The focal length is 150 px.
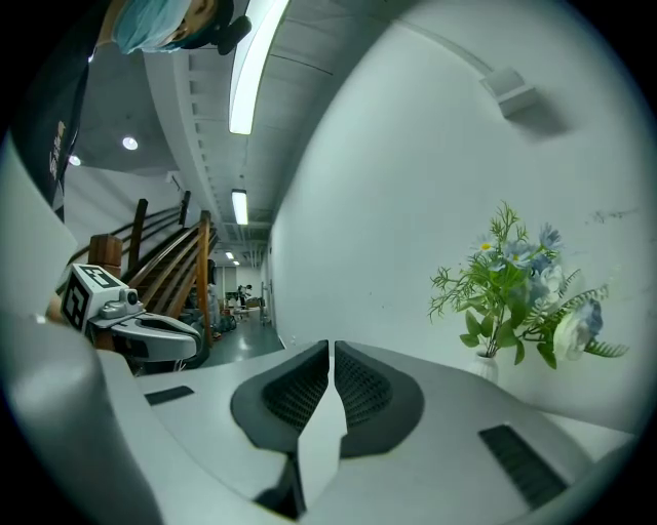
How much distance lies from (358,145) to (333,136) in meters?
0.353

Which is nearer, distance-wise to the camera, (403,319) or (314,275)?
(403,319)

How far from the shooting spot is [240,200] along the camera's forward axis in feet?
7.612

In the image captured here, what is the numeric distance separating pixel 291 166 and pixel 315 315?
1.946m

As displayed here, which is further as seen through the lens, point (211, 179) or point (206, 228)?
point (206, 228)

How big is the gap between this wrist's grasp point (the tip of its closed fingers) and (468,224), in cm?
34.5

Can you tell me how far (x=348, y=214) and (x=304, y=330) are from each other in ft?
3.518

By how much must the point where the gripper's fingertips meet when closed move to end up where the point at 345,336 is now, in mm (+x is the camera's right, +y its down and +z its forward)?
(78, 292, 559)

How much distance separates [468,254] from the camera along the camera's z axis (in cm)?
24.9

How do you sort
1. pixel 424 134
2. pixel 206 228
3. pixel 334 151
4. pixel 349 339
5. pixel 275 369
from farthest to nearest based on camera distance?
pixel 206 228 > pixel 334 151 > pixel 349 339 > pixel 424 134 > pixel 275 369

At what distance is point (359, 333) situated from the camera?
1.870 feet

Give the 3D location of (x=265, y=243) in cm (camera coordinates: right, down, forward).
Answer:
(-190.3, -53.6, 434.8)

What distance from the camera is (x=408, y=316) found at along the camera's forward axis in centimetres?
37.9

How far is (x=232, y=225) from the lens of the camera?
367.7cm

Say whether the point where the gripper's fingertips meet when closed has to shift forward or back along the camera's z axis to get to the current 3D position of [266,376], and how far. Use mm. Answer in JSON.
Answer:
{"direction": "back", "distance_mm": 51}

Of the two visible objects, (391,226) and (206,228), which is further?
(206,228)

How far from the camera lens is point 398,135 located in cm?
37.8

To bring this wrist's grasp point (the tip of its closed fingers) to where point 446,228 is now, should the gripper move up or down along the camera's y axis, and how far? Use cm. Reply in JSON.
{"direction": "up", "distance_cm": 12.7}

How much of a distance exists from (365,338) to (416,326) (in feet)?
0.768

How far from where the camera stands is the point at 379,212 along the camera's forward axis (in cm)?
48.1

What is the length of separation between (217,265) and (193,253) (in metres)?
2.067

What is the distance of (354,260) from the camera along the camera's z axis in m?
0.612

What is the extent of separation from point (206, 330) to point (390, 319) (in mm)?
3287

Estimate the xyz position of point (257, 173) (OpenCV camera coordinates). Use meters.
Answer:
(-1.189, -1.440, 2.195)

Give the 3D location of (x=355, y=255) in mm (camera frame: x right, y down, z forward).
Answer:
(103, -23, 608)

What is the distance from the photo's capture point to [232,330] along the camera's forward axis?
3.493m

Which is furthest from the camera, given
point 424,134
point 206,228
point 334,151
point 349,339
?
point 206,228
